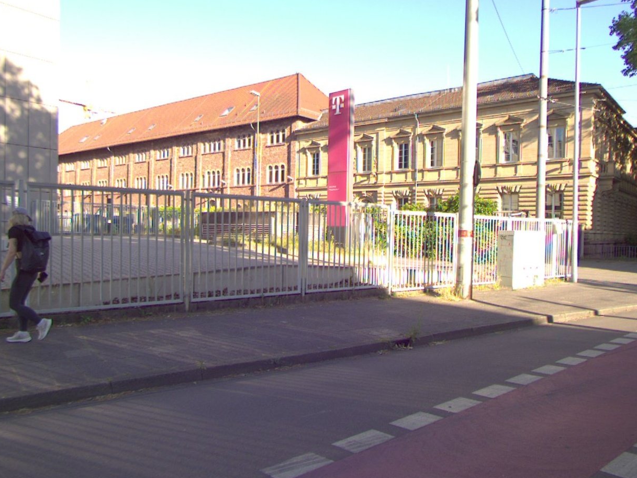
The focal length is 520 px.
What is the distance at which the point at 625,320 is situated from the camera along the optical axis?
10.2 meters

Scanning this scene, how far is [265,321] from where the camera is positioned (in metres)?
8.10

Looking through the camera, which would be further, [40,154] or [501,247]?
[40,154]

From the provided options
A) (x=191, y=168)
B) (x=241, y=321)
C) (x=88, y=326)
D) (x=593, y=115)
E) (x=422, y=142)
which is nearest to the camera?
(x=88, y=326)

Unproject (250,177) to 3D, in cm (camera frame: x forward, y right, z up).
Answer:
(5140, -683, 592)

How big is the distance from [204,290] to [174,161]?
52.4 m

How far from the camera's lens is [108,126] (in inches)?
2870

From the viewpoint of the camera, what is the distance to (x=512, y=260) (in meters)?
14.3

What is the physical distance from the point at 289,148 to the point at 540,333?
41.4 m

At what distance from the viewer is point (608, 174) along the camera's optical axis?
114 feet

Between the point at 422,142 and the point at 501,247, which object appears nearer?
the point at 501,247

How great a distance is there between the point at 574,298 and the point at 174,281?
9.41 meters

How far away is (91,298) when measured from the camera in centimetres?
759

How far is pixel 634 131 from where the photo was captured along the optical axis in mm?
45861

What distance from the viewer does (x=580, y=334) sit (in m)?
8.79

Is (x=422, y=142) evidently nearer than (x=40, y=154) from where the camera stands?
No

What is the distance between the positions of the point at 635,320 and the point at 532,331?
9.34ft

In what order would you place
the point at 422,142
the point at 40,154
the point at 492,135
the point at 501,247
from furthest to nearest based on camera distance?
the point at 422,142
the point at 492,135
the point at 40,154
the point at 501,247

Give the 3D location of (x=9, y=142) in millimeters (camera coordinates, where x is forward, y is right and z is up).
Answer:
(26260, -16169, 4861)

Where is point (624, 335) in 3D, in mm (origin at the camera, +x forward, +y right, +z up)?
(8680, 4906, -1496)

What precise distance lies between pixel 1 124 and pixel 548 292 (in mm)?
26358

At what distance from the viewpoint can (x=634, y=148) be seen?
152ft

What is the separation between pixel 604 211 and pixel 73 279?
36.3 metres
